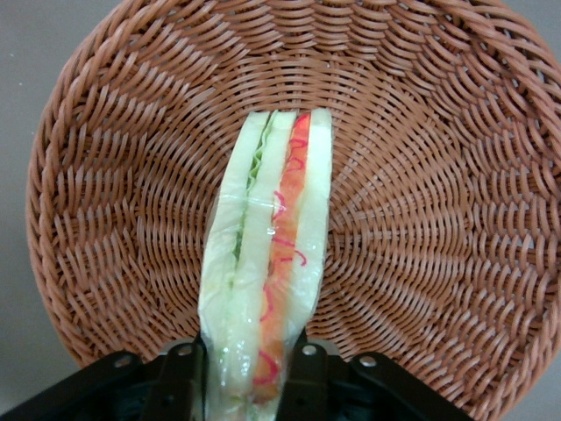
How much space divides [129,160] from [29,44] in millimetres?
98

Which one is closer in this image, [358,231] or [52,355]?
[358,231]

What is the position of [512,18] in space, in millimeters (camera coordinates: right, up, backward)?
(99, 85, -146)

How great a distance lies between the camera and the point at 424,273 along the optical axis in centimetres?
21.5

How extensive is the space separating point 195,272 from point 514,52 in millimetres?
208

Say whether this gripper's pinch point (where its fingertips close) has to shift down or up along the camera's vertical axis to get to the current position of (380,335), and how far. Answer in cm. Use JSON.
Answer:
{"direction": "down", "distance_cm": 2.9}

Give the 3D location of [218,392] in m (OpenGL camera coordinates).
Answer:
(-0.022, -0.061, -0.116)

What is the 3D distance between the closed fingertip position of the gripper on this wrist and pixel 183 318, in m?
0.093

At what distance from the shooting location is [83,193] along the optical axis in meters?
0.194

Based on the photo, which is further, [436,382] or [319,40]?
[436,382]

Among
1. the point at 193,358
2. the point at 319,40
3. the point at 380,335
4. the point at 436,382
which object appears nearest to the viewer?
the point at 193,358

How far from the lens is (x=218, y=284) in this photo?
0.424 feet

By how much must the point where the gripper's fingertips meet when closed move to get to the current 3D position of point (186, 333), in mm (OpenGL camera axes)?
(-56, -31, -76)

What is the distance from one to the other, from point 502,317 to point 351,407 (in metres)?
0.136

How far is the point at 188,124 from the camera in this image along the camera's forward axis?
20.7cm

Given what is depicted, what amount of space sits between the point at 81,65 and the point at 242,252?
121mm

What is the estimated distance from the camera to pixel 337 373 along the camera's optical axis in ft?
0.364

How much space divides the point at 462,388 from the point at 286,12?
0.229m

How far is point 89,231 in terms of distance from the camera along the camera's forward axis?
0.663ft

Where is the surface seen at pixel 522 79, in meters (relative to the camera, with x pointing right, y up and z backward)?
(0.107, 0.061, -0.151)

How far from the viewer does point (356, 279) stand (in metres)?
0.222

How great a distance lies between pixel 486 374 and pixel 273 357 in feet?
0.480

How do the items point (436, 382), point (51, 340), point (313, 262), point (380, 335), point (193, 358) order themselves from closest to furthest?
point (193, 358) → point (313, 262) → point (436, 382) → point (380, 335) → point (51, 340)

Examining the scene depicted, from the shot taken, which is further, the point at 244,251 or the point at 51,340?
the point at 51,340

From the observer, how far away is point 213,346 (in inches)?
4.73

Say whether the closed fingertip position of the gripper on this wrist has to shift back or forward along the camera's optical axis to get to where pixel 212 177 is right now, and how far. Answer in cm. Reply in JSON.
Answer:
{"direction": "forward", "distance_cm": 5.0}

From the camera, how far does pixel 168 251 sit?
22.3 cm
